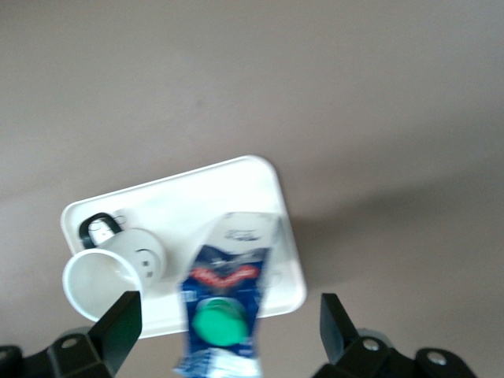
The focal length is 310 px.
**Question:** Should you shift left or right to be lined up with the black loop handle at (87, 239)?
**Answer:** Left.

**Question:** Should you shift left or right to be lined up with the round green screw cap?
**Answer:** Left.

**Question:** Should you shift left or right to be lined up with the tray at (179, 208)?
**Answer:** Left.

**Question:** Should you shift left or right to be lined up with the cup?
**Answer:** Left.

